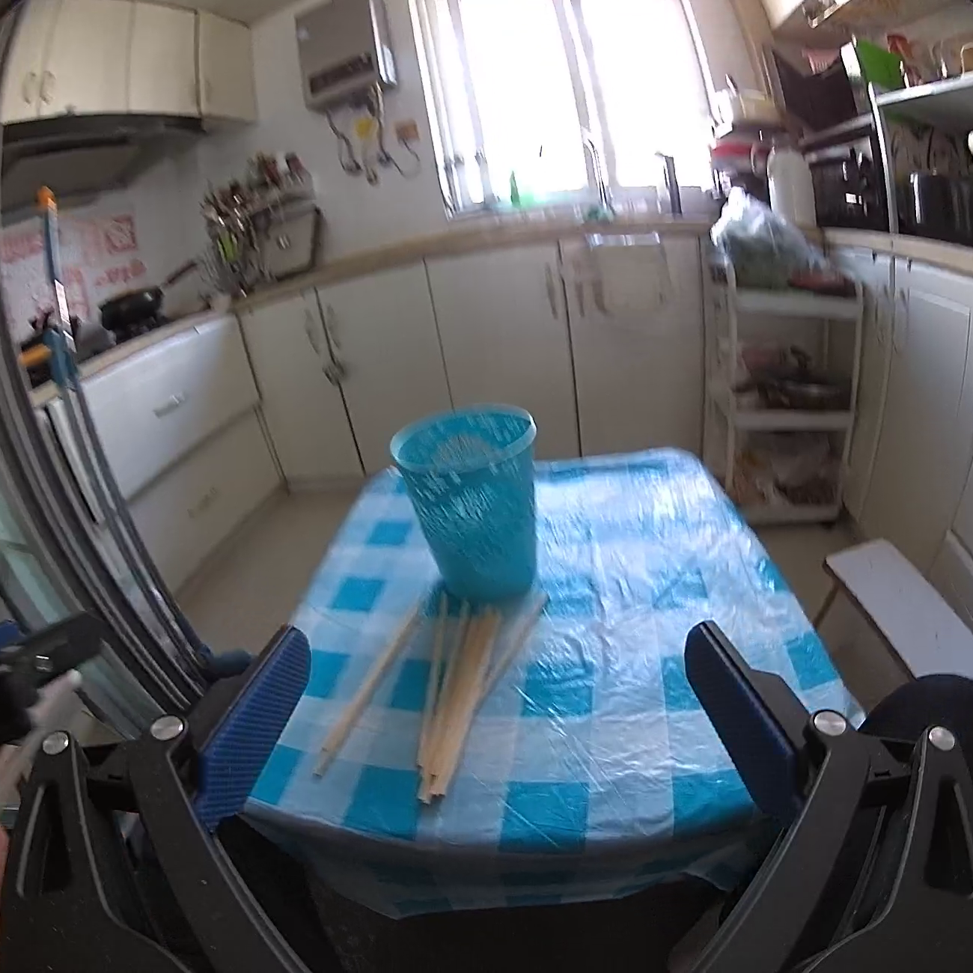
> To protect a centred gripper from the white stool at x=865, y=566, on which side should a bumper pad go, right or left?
Right
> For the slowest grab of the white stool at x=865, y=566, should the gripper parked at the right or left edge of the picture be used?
Left
